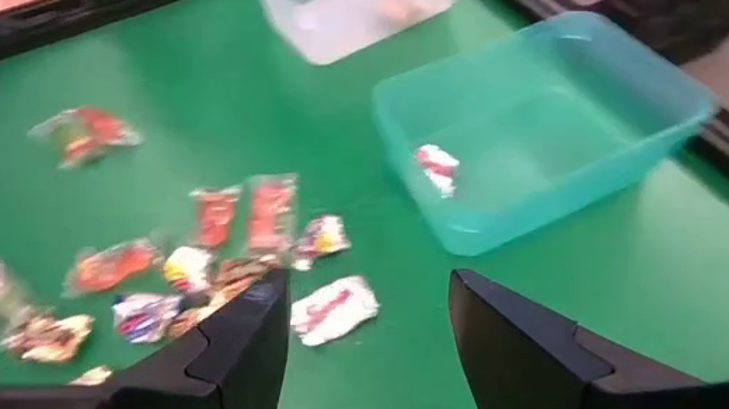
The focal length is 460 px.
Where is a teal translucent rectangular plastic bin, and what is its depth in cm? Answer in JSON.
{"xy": [560, 108], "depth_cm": 36.9}
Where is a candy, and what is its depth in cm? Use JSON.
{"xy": [338, 307], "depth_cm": 28.8}
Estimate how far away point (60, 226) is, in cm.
35.3
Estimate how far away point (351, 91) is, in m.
0.409
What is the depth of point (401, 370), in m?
0.269
